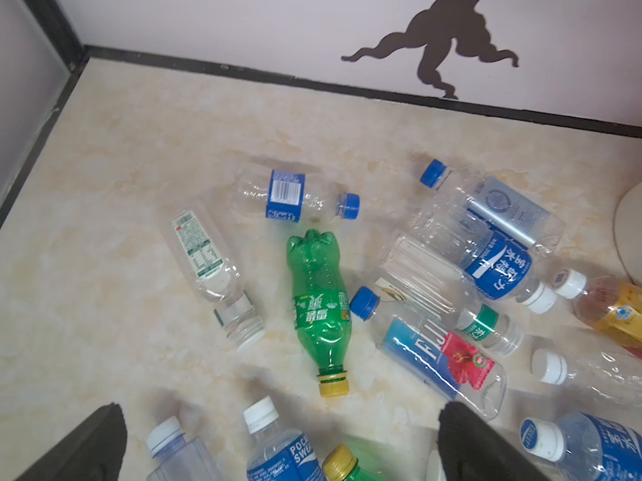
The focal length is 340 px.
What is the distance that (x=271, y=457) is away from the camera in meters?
0.296

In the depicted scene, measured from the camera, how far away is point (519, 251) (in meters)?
0.395

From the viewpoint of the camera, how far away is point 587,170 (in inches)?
20.78

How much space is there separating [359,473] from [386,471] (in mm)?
51

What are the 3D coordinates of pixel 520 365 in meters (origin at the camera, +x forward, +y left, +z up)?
(0.413, -0.219, -0.131)

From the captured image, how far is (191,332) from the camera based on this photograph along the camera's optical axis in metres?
0.376

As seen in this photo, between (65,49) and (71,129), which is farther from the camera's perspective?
(65,49)

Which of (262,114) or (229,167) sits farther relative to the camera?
(262,114)

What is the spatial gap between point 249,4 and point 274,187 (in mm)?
271

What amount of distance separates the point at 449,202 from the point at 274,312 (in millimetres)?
244

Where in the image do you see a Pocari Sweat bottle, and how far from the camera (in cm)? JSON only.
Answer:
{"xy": [286, 472], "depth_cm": 29.0}

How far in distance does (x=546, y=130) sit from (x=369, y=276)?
1.168 ft

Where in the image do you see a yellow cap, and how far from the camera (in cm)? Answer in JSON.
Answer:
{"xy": [340, 465], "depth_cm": 31.4}

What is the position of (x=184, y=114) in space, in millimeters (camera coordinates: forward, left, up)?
(485, 209, 180)

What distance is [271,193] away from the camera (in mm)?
392

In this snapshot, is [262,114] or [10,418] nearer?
[10,418]

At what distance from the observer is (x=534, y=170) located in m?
0.518

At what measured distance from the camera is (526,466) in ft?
0.251

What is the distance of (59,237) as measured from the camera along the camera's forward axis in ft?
1.286
